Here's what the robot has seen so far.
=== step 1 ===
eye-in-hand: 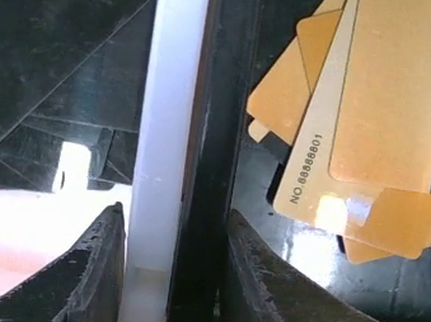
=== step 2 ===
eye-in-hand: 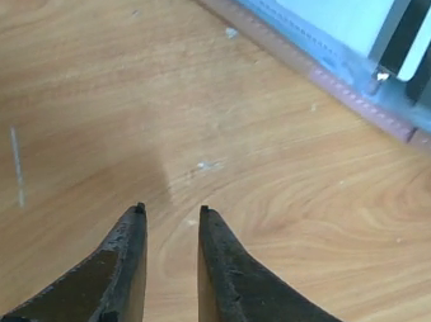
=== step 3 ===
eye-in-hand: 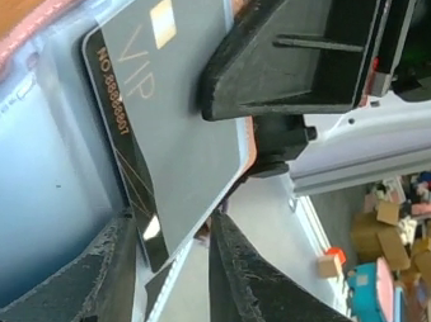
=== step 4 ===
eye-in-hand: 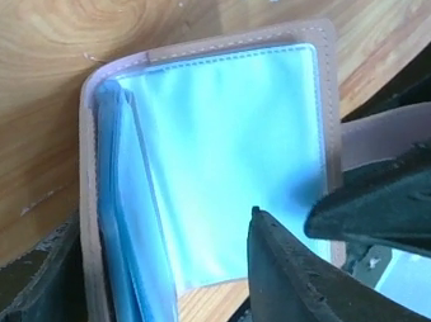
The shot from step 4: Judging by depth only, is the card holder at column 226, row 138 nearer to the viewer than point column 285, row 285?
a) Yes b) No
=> b) No
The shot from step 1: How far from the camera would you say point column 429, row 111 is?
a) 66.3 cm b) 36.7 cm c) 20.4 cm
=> c) 20.4 cm
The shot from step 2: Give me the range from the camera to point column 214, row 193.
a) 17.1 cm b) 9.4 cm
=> a) 17.1 cm
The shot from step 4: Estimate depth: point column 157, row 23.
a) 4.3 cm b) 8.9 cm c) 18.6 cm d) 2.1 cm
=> c) 18.6 cm
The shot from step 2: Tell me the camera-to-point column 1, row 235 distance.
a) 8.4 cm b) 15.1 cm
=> b) 15.1 cm
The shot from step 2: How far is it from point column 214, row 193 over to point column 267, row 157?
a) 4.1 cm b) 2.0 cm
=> b) 2.0 cm
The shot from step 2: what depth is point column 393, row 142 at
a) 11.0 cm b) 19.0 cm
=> b) 19.0 cm
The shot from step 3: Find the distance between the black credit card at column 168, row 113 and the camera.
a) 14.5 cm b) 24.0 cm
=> a) 14.5 cm
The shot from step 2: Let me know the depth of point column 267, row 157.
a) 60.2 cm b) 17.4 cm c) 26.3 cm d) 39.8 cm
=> b) 17.4 cm
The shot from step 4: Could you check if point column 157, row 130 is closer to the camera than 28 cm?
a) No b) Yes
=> b) Yes
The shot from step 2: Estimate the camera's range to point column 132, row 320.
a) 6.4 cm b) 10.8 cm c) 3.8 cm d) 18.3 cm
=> b) 10.8 cm
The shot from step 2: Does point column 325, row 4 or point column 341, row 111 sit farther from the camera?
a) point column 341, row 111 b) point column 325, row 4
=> a) point column 341, row 111
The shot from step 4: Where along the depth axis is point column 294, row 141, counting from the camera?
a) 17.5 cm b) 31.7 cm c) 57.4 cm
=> a) 17.5 cm
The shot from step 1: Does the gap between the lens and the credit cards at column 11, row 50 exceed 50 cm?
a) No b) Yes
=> a) No
